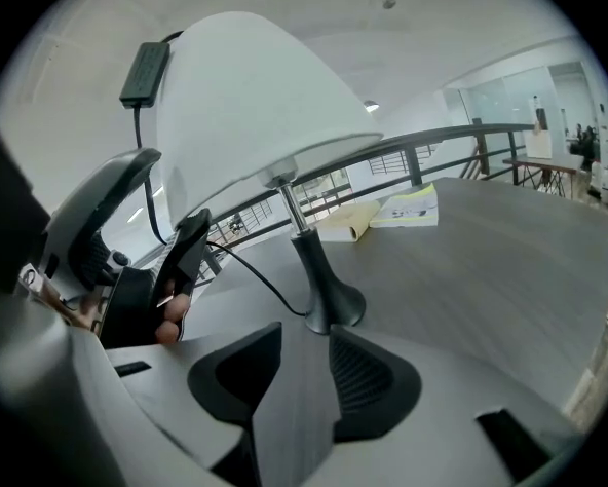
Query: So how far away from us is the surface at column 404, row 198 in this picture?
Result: About 49.7 cm from the camera.
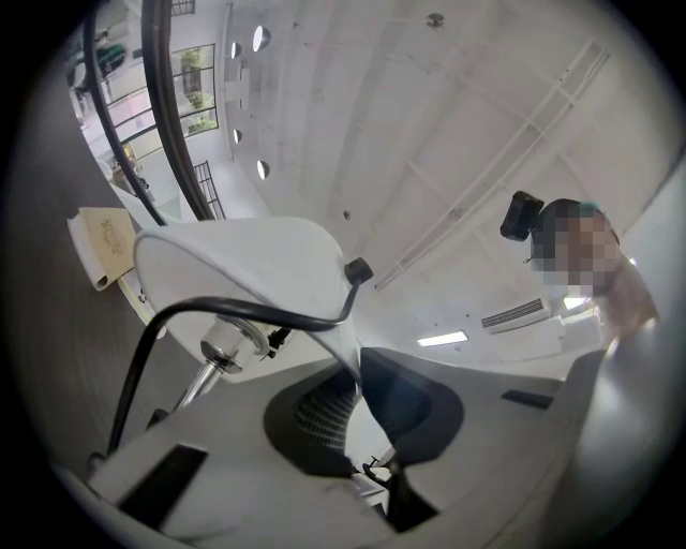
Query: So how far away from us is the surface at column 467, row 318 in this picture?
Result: About 255.8 cm from the camera.
